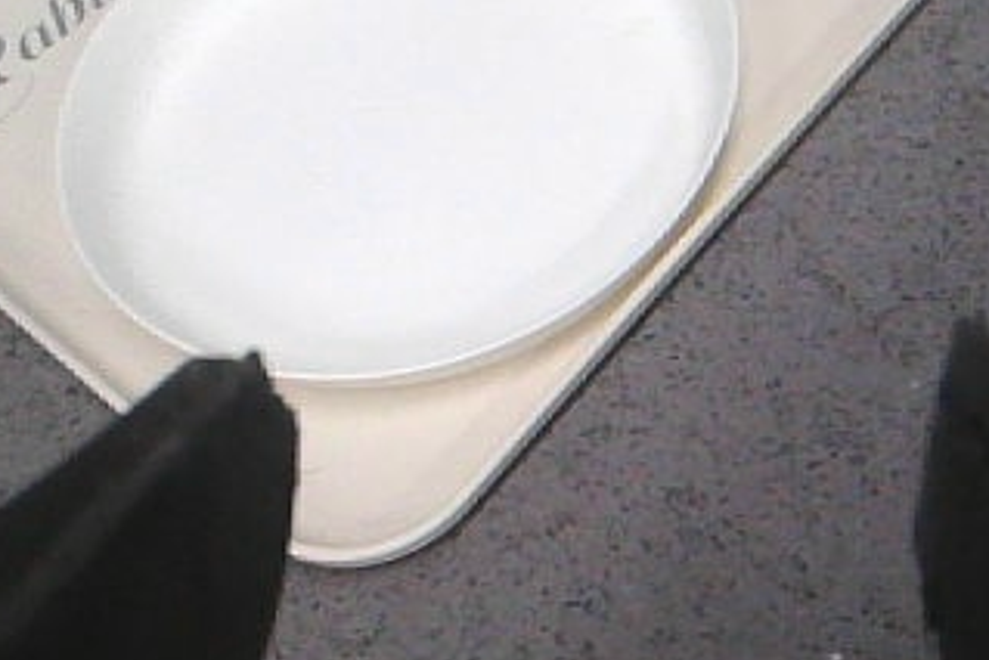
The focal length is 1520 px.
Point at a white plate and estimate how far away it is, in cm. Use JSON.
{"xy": [413, 97], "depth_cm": 41.9}
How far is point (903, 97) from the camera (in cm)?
40.2
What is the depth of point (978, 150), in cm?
38.9
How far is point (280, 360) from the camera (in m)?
0.367
